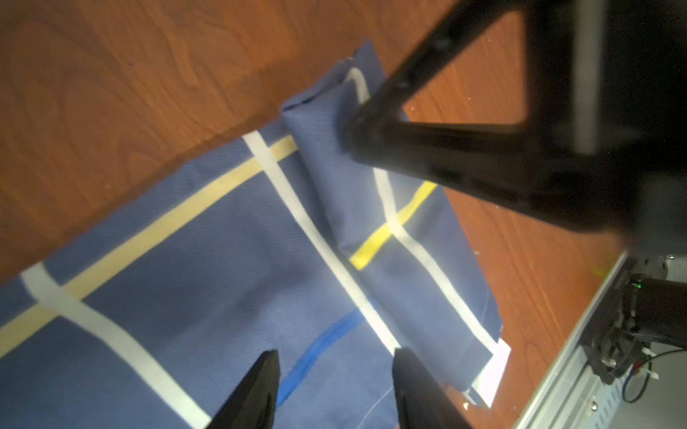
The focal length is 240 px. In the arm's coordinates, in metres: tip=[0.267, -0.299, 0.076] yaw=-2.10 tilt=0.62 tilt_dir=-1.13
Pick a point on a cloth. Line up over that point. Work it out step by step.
Cloth: at (306, 254)
Going straight down, the gripper lands at: (304, 305)
Offset right in the image ≈ 0.001 m
Offset up in the image ≈ 0.031 m
Image right, in the arm's axes = (cos(yaw), sin(yaw)) = (cos(-2.10), sin(-2.10)) = (-0.505, -0.863)
Image up, in the arm's axes = (-sin(yaw), cos(yaw)) = (0.863, -0.505)
Move = offset right × image right + offset up × image up = 0.001 × (-0.505, -0.863) + 0.031 × (0.863, -0.505) = (0.026, -0.017) m
New position = tip + move = (0.267, -0.299) + (0.026, -0.017) = (0.293, -0.316) m
Distance to move = √(0.026² + (-0.017)²) = 0.031 m
Lined up before moving (within 0.02 m)? 0.031 ≥ 0.02, so no
